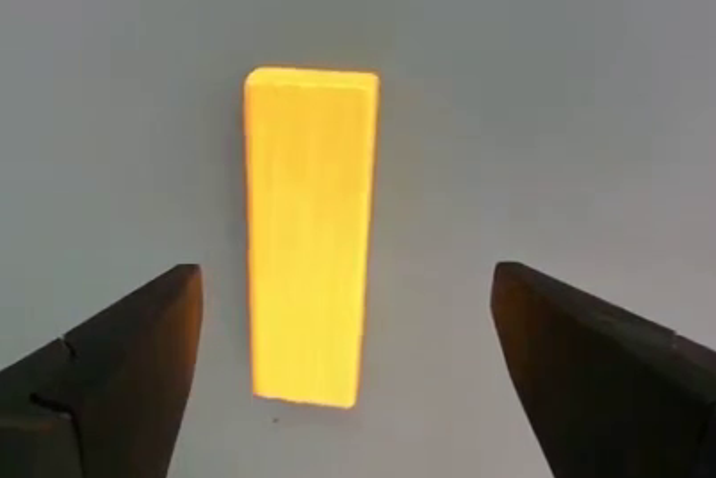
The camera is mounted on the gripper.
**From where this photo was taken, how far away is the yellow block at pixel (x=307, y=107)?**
Approximately 5.0 inches

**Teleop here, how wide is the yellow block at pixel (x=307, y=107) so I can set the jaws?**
Approximately 1.1 inches

